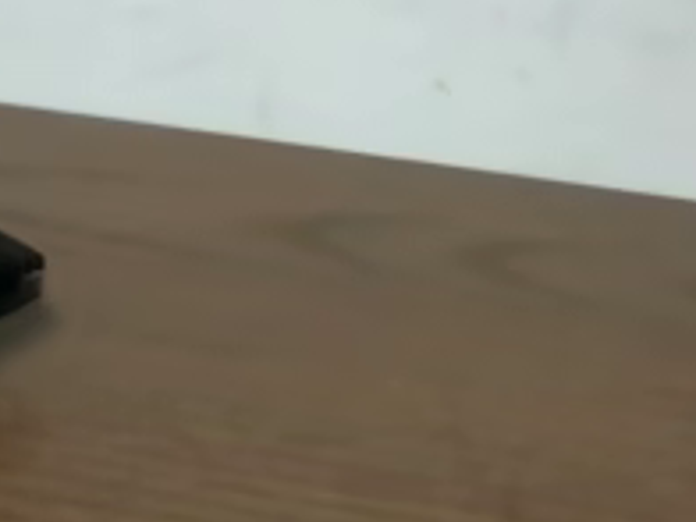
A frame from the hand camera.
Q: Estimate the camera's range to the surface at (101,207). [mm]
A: 527 millimeters
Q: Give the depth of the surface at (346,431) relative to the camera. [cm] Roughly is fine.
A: 40 centimeters
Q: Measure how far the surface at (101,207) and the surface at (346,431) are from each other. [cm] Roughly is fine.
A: 19 centimeters
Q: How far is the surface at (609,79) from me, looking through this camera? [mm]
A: 591 millimeters
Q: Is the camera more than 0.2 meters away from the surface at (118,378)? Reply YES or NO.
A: YES
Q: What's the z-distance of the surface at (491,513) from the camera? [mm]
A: 372 millimeters
